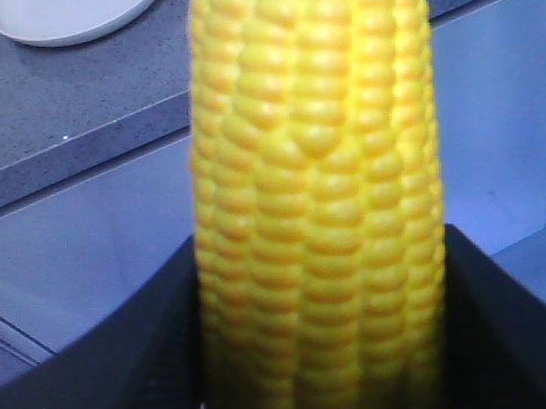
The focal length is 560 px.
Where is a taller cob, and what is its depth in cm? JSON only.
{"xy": [315, 158], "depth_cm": 8.6}
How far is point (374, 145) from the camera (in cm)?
8.8
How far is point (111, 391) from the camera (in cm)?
6.5
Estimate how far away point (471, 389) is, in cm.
7.5
